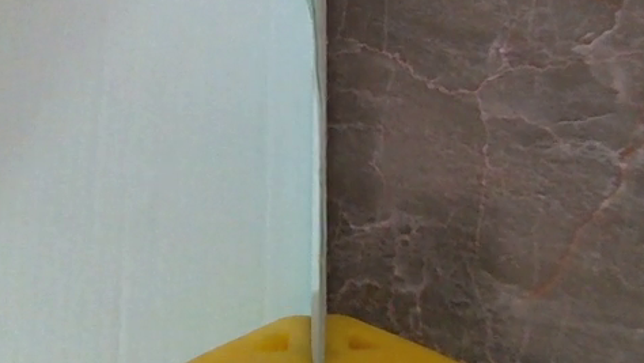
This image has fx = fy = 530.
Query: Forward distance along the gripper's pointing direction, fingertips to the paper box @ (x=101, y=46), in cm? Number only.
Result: 5.9
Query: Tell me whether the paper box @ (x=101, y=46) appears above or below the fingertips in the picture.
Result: above
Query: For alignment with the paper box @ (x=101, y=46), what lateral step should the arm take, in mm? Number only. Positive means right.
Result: -54
